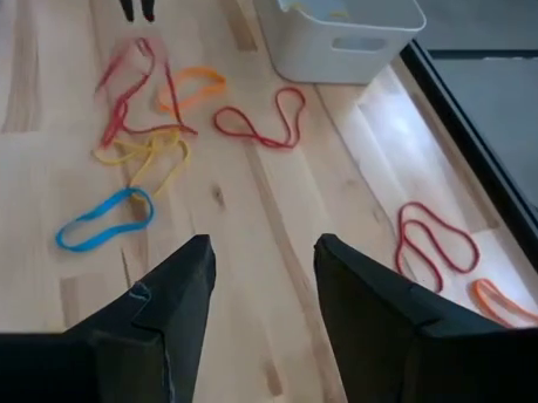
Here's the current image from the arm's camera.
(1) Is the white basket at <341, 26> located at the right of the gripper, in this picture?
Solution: yes
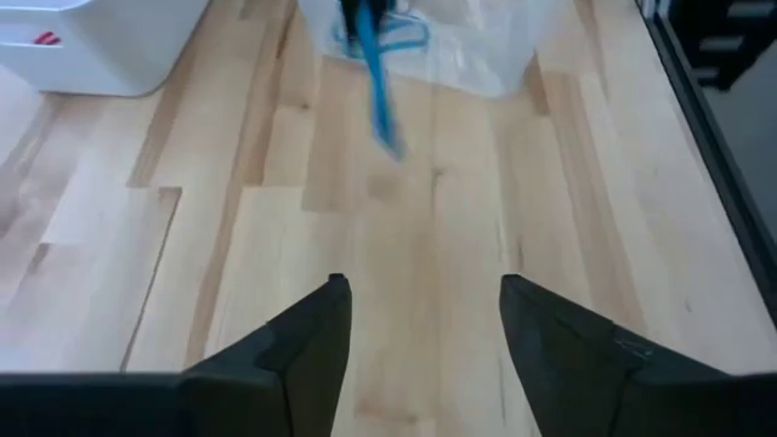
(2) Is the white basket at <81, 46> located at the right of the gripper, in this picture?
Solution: no
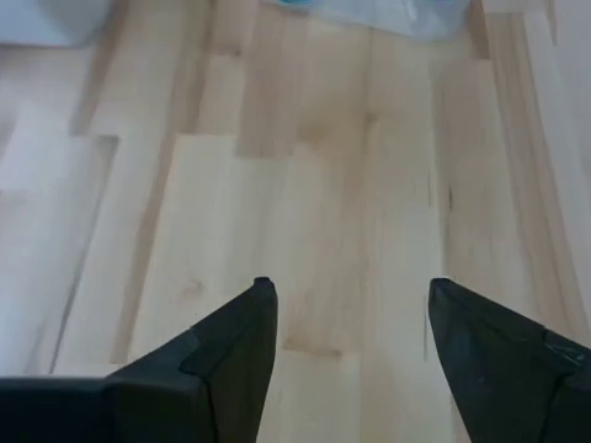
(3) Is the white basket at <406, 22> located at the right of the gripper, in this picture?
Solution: yes
